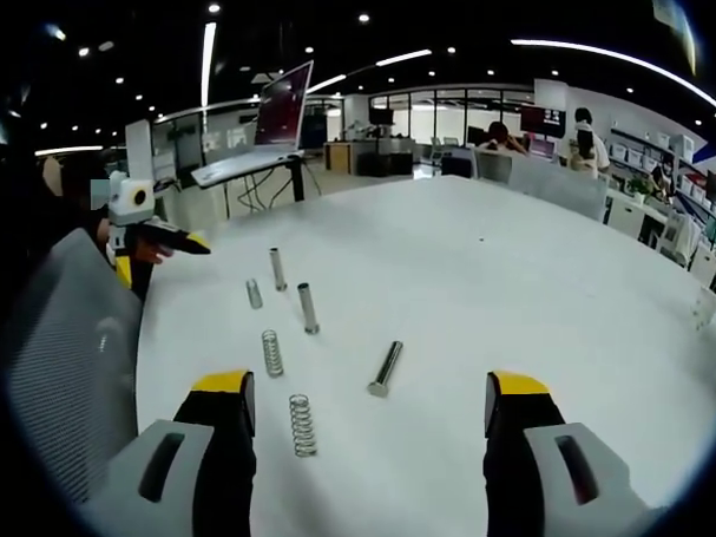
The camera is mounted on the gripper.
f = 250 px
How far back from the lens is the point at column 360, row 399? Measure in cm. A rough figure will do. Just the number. 19
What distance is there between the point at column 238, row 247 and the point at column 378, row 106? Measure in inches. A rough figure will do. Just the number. 232
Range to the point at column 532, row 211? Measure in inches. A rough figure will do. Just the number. 25
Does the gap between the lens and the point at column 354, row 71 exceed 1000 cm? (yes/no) no
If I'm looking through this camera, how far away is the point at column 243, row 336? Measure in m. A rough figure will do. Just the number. 0.25
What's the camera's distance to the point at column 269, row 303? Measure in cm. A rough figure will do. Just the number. 30
